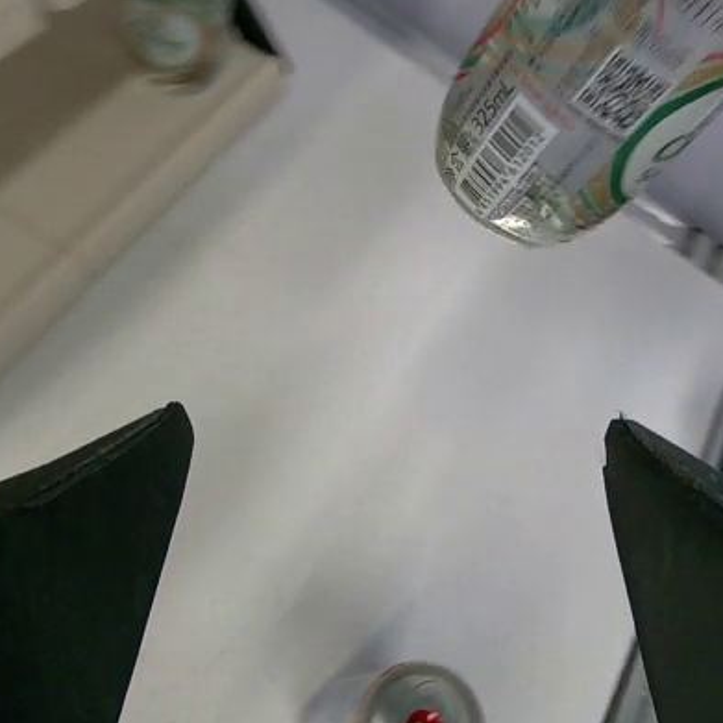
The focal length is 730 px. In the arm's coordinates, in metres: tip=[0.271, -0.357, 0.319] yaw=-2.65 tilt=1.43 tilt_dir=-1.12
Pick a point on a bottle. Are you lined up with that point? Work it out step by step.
Bottle: at (635, 24)
Where the gripper would land, going straight down: (244, 646)
Offset right in the image ~ 0.036 m
Offset up in the image ~ 0.077 m
Image right, in the arm's axes = (cos(yaw), sin(yaw)) = (cos(-2.65), sin(-2.65)) = (-0.882, -0.472)
Image up, in the arm's axes = (-sin(yaw), cos(yaw)) = (0.472, -0.882)
Move = offset right * image right + offset up * image up = 0.036 * (-0.882, -0.472) + 0.077 * (0.472, -0.882) = (0.005, -0.085) m
New position = tip + move = (0.271, -0.357) + (0.005, -0.085) = (0.276, -0.442) m
Length of the move = sqrt(0.005**2 + (-0.085)**2) = 0.085 m
Lined up (within 0.02 m)? 0.085 >= 0.02, so no
